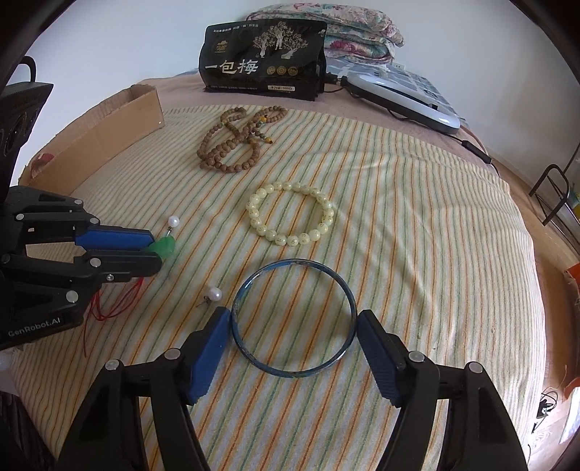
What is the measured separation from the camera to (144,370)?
0.063 meters

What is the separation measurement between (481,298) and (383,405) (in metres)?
0.118

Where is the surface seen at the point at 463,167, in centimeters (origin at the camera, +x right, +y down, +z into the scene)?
(23.3, -11.4, 22.2)

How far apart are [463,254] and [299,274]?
0.141 meters

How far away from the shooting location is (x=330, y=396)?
0.099m

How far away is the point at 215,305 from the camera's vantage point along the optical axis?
0.408 ft

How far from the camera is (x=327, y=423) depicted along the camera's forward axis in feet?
0.295

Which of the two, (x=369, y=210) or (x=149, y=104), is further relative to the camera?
(x=149, y=104)

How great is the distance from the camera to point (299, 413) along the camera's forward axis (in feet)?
0.307

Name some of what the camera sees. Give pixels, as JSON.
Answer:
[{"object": "blue bangle", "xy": [293, 319]}, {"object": "cream bead bracelet", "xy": [292, 214]}]

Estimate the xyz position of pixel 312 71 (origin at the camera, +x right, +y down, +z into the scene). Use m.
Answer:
(0.031, -0.277, 0.260)

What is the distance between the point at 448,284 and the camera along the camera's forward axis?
0.134 m

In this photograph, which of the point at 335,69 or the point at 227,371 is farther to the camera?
the point at 335,69

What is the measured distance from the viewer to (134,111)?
0.191 meters

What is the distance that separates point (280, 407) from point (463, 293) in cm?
14.9

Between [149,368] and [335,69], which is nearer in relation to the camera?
[149,368]

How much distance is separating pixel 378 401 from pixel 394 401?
0.153ft

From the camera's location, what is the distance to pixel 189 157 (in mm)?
198
